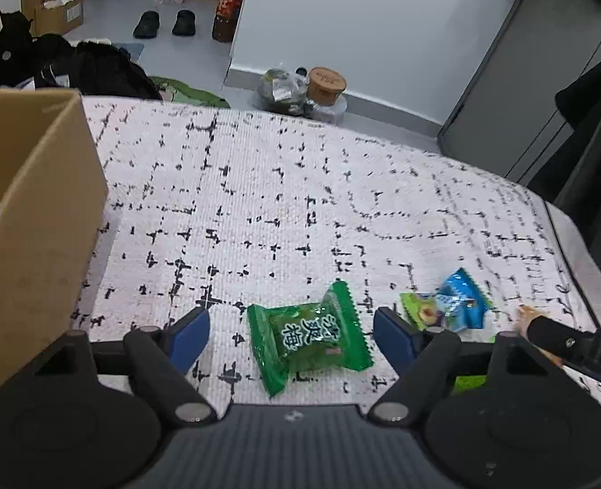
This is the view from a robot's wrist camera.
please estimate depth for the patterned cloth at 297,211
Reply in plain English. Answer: The z-distance from the camera to the patterned cloth at 297,211 is 24.6 centimetres.
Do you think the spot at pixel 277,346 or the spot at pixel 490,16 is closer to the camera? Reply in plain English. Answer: Of the spot at pixel 277,346 and the spot at pixel 490,16, nearest the camera position is the spot at pixel 277,346.
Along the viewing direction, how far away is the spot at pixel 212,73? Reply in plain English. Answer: The camera sees the spot at pixel 212,73 at a depth of 119.5 centimetres.
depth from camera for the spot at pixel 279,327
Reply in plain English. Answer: From the look of it, the spot at pixel 279,327 is 17.1 centimetres from the camera.
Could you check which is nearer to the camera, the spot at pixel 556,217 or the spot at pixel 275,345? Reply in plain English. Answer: Comparing the spot at pixel 556,217 with the spot at pixel 275,345, the nearer to the camera is the spot at pixel 275,345.
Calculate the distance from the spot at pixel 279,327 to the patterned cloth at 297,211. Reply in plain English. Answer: The distance separating the spot at pixel 279,327 and the patterned cloth at 297,211 is roughly 10.1 centimetres.
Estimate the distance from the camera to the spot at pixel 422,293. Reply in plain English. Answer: In camera coordinates, the spot at pixel 422,293 has a depth of 23.5 centimetres.
